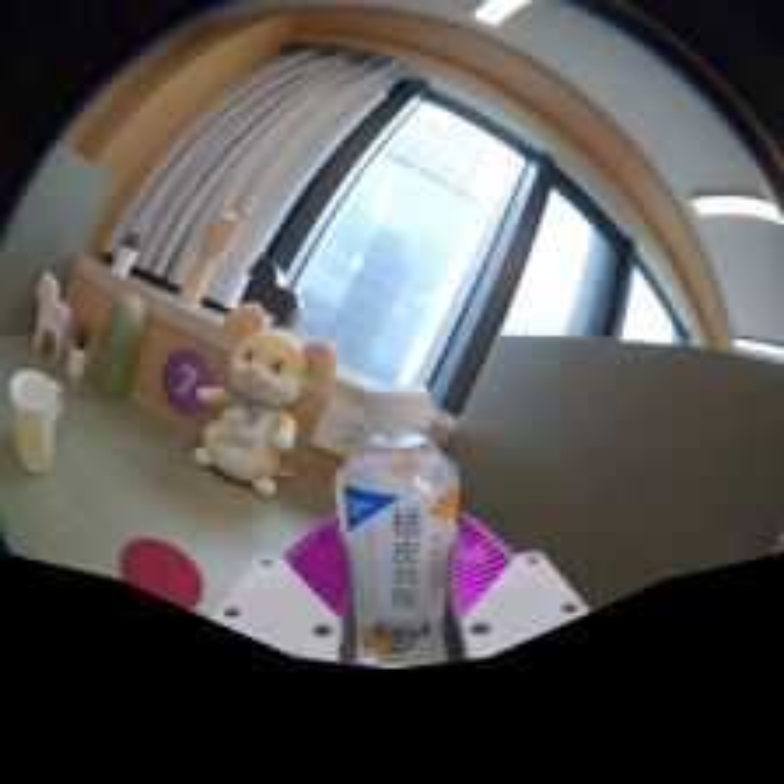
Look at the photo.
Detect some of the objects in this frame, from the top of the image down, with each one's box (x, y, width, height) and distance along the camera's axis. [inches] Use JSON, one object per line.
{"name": "wooden hand sculpture", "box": [178, 189, 78, 119], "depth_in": 20.1}
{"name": "black horse figurine", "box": [245, 256, 56, 73], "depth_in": 21.1}
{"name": "plush mouse toy", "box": [192, 304, 144, 193], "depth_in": 15.9}
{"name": "purple round sign", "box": [161, 350, 53, 63], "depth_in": 18.1}
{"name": "white power socket", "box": [312, 399, 56, 59], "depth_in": 21.0}

